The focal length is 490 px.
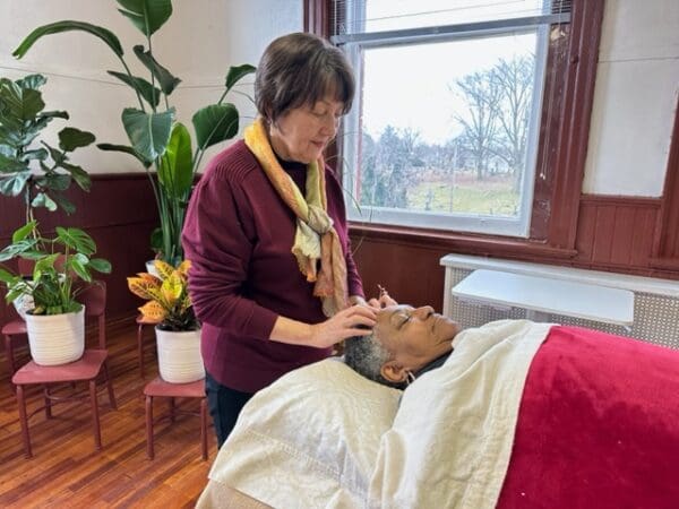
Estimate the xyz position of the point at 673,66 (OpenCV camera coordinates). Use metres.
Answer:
(1.26, -0.71, 1.83)

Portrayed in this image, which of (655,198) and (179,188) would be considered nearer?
(655,198)

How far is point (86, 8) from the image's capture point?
283 centimetres

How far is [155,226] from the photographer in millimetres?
3438

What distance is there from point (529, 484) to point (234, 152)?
0.84 metres

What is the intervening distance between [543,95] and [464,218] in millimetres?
647

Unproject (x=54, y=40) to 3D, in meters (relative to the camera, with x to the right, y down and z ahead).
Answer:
(-1.58, -1.19, 2.70)

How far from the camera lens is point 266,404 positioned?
1011 mm

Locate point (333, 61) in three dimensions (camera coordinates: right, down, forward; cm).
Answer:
(-1, -40, 100)

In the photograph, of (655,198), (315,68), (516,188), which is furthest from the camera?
(516,188)

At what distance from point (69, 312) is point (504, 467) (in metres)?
1.91

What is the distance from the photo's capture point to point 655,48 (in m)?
1.85

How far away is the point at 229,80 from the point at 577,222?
1.80 meters

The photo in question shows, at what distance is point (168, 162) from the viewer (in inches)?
94.0

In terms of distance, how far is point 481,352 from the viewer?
993 mm

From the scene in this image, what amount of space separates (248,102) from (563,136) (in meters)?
1.76

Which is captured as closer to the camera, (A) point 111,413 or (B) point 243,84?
(A) point 111,413

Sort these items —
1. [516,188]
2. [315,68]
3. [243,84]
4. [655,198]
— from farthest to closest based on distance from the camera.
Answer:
[243,84] > [516,188] > [655,198] > [315,68]

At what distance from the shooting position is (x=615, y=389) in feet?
2.60

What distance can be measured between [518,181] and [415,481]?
5.94 ft

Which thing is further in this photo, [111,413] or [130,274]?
[130,274]

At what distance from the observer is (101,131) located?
3.03 m

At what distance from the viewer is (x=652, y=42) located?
1.85 meters
